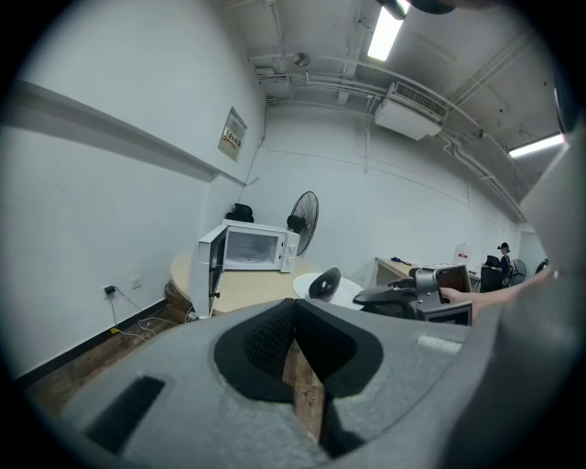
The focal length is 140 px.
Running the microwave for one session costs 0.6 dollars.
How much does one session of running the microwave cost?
One session costs 0.6 dollars.
Need the farther of the small wall notice near (233, 135) and the eggplant near (325, 285) from the camera.
The small wall notice
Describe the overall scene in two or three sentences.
A wide fisheye view shows a plain white-walled room with exposed pipes and bright strip lights on the ceiling. A kitchen appliance and a dark glossy object are set out ahead of a grey gripper, and an arm reaches in from the right. A few more items and what looks like a person are visible far off on the right.
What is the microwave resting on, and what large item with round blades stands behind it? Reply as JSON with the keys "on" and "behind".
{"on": "table", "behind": "fan"}
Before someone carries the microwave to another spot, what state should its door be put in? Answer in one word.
Closed
